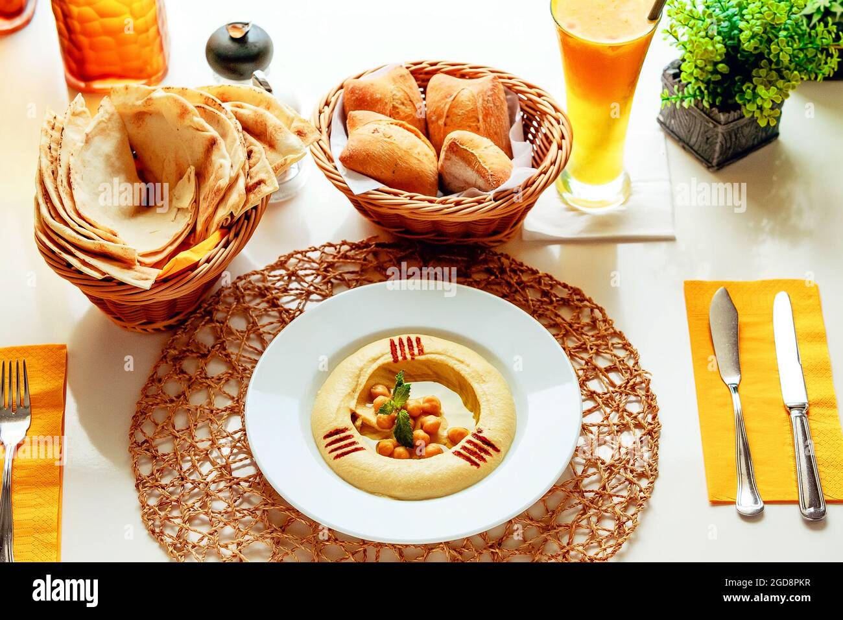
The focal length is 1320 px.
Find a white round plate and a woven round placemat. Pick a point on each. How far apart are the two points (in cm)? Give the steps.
White round plate: pixel (417, 316), depth: about 104.5 cm
Woven round placemat: pixel (264, 527), depth: about 96.1 cm
Gap across the image: about 18.9 cm
Depth gap = 104.5 - 96.1 = 8.4 cm
Distance = sqrt(gap across the image^2 + depth gap^2) = sqrt(18.9^2 + 8.4^2) = 20.7 cm
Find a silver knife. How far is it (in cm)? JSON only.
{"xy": [797, 407], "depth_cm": 100.7}
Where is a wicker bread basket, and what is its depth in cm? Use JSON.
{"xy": [460, 210], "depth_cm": 102.2}
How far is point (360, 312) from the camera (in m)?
1.05
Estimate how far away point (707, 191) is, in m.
1.17
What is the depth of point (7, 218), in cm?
114.7
